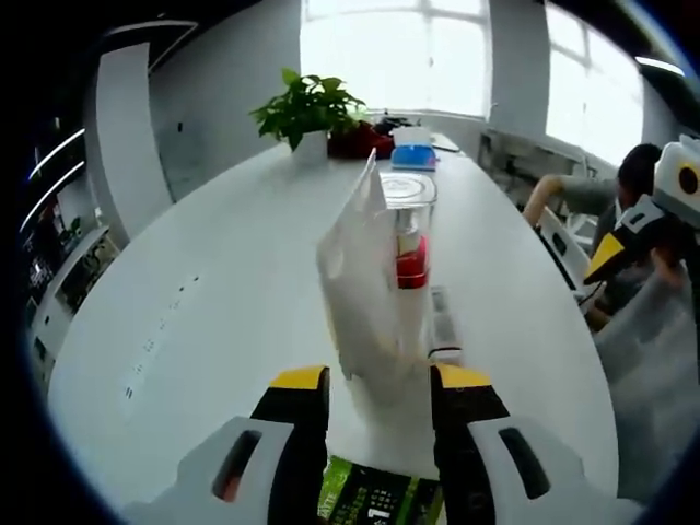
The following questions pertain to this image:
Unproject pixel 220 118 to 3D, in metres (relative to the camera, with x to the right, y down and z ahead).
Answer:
(-1.590, -1.576, 1.644)

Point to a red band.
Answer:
(413, 257)

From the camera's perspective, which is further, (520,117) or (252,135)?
(252,135)

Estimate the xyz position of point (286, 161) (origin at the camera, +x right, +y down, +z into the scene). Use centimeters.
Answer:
(-36.9, -46.3, 86.9)

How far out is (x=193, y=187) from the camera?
7.093 feet

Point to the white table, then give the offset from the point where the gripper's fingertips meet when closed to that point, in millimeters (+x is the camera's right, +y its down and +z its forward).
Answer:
[219, 317], offset (-196, 13, 124)

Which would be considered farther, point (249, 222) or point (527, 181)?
point (527, 181)

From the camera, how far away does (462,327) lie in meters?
0.232

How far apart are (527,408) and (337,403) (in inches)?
7.04

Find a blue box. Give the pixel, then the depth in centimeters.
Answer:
(417, 159), 61.1 centimeters

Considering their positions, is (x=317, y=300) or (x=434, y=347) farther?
(x=317, y=300)

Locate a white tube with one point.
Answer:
[366, 278]

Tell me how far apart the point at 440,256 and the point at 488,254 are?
81mm

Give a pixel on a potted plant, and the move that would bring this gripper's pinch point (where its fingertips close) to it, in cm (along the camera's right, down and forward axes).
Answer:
(310, 109), offset (-18.7, -53.7, 44.3)

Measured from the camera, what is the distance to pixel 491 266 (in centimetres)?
30.5

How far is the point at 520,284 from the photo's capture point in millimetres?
273

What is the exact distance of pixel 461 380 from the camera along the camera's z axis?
84 millimetres

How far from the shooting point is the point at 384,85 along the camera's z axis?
1533 mm

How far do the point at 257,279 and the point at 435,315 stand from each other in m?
0.244

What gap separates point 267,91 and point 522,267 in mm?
2390

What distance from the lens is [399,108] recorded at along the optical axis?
5.492ft

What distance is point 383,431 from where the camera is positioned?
0.156 m
